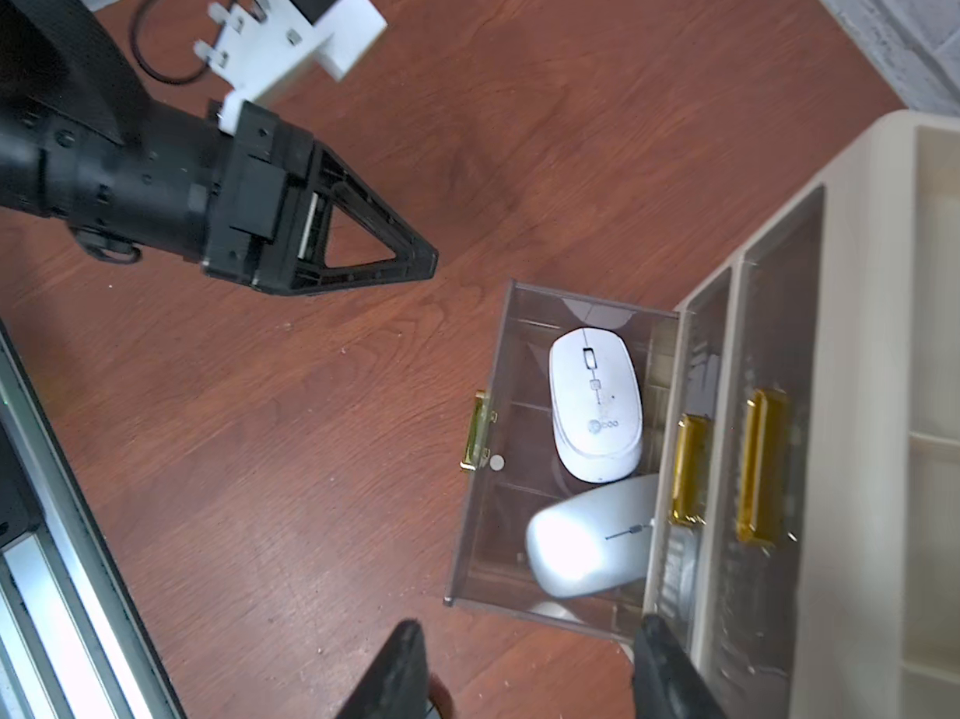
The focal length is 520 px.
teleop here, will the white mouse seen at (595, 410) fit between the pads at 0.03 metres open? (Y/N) N
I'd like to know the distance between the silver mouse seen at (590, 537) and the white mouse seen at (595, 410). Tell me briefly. ~0.075 metres
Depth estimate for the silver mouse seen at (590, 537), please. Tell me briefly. About 0.334 metres from the camera.
